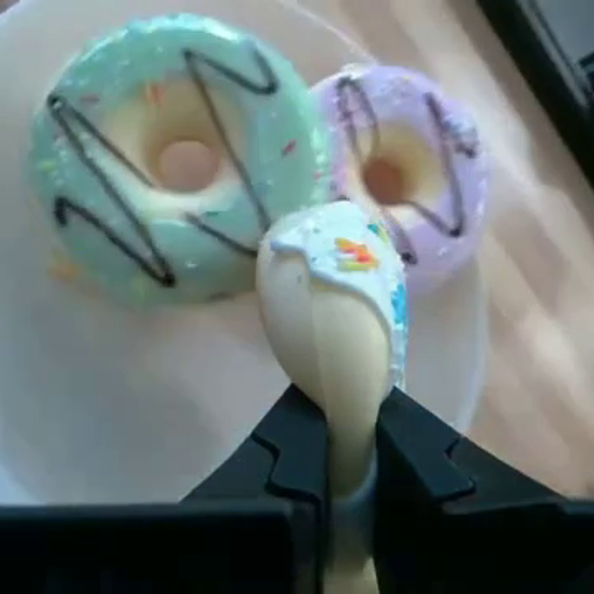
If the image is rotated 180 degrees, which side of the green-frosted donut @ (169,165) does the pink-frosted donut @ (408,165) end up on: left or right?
left
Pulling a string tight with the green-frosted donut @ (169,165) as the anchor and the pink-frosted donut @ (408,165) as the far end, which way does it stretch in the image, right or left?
right
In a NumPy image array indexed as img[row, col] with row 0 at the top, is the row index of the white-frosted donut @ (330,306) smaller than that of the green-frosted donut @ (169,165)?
no
